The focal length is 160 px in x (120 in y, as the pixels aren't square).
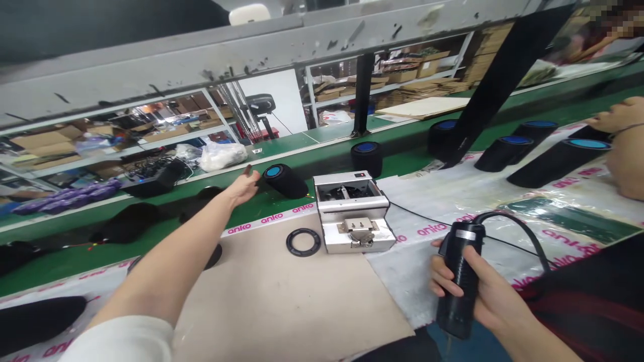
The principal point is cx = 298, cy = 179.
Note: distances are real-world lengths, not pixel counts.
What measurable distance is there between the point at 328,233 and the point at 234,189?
0.810 ft

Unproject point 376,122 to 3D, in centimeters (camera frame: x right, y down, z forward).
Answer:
(47.3, -45.5, 95.2)

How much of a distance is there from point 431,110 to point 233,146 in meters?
1.09

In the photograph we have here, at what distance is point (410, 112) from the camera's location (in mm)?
920

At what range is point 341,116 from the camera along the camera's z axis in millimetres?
1969

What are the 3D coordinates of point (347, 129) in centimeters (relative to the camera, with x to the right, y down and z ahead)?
(29.3, -38.8, 93.2)

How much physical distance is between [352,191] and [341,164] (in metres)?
0.27

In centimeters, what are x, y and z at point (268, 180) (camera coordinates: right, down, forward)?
(-8.2, 0.7, 43.5)

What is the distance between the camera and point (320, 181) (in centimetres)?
35.3

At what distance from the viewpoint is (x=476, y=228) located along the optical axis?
0.823ft

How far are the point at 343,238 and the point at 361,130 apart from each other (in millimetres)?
721

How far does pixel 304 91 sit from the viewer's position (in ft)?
6.06

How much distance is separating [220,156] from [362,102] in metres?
0.72

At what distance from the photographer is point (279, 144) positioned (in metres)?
1.18

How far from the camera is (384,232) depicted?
0.29m

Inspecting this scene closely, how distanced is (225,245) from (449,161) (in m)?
0.70

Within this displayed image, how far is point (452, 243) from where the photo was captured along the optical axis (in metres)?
0.26

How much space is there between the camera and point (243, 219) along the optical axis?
57.7 cm
